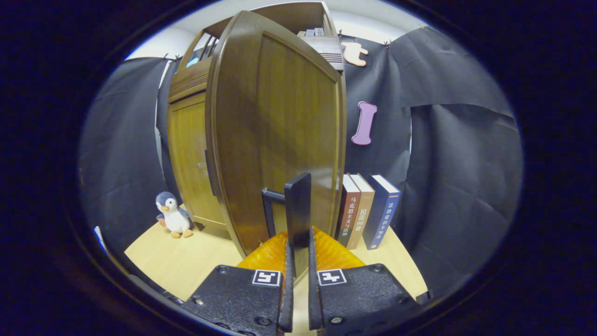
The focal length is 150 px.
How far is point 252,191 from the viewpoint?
0.121 meters

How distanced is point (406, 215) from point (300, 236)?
35.64 inches

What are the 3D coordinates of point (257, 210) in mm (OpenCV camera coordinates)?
(-40, 41, 128)

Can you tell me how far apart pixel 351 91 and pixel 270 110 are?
2.352 feet

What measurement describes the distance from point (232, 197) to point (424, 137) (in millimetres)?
872

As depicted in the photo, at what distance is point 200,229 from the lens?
39.9cm

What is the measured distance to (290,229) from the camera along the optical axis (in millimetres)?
105

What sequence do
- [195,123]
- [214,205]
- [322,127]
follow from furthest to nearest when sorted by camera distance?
[214,205] → [195,123] → [322,127]

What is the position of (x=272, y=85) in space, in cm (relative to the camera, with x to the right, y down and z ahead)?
(-2.6, -9.1, 11.4)

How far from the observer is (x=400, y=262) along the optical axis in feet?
0.840

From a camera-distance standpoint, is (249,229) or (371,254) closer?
(249,229)

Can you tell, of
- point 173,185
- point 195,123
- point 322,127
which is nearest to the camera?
point 322,127

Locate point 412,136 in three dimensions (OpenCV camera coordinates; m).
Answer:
(0.674, -0.244, 0.677)

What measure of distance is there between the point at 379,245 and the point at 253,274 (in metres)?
0.435

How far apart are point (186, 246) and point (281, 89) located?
21.12 inches

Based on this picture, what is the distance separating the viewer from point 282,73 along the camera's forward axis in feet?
0.390

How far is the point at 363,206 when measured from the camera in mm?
308

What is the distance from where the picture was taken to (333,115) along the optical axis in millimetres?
226

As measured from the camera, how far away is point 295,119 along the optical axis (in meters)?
0.151

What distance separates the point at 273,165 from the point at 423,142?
0.831m

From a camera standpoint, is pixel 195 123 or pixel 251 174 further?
pixel 195 123

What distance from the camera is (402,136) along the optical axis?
0.710 m

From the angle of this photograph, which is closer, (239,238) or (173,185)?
(239,238)
